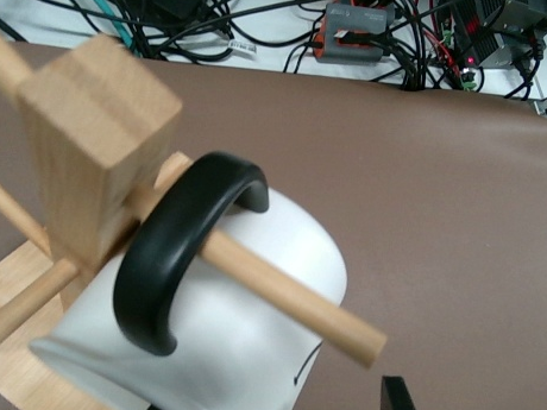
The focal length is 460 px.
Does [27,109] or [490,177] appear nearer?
[27,109]

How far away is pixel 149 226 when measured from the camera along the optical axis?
0.390ft

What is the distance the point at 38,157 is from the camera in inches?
4.85

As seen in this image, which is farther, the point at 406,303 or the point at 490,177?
the point at 490,177

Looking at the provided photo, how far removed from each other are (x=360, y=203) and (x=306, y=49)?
21.9 cm

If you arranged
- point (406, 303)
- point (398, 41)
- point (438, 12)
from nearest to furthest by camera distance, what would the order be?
point (406, 303) → point (398, 41) → point (438, 12)

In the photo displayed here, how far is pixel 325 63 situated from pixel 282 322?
0.53m

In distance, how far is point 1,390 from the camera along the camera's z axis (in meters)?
0.36

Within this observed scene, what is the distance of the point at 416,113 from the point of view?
0.63 metres

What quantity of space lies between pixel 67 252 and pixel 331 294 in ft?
0.35

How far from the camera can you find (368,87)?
2.022ft

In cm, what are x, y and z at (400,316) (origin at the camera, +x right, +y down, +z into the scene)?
(14.5, 12.8, 51.0)

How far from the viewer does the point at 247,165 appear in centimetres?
13.1

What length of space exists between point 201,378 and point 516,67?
81.4 centimetres

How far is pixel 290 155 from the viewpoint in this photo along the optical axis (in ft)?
1.76

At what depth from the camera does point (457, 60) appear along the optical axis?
0.69 m

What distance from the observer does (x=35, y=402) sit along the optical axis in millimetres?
360

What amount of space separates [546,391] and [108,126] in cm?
63.9

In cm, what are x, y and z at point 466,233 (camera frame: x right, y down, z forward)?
(25.6, 3.8, 59.0)

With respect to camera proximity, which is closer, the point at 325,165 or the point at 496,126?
the point at 325,165

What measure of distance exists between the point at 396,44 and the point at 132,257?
22.46 inches

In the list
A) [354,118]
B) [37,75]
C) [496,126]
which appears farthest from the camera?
[496,126]

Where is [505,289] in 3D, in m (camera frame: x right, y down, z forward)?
(0.309, 0.112, 0.581)
